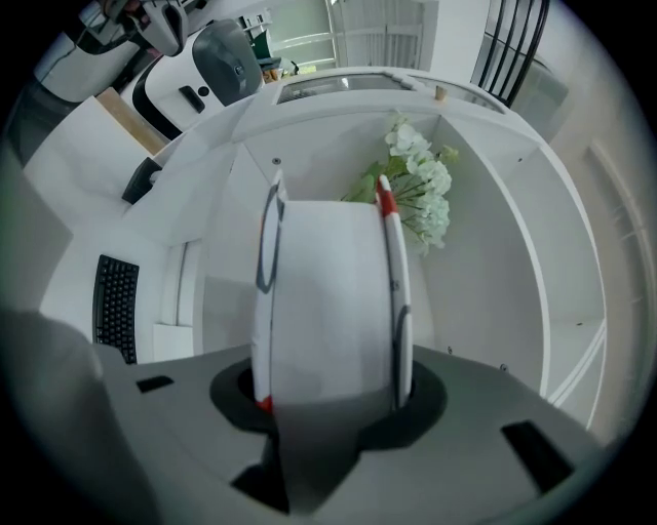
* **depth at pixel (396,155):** 14.5 centimeters.
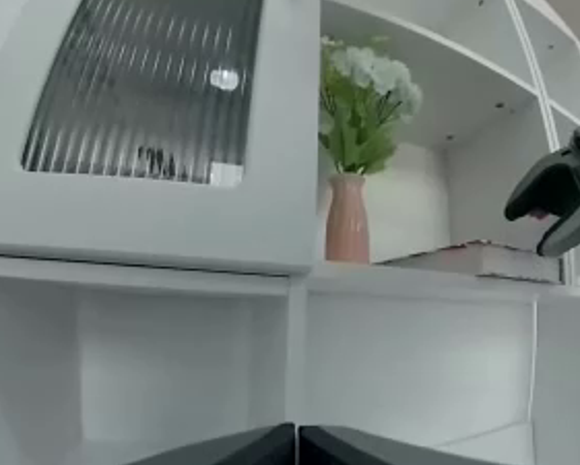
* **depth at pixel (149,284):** 21.6 centimeters.
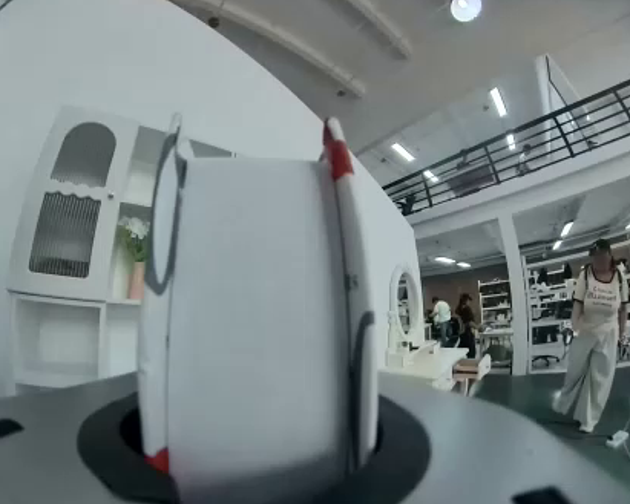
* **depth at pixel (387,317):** 189.0 centimeters.
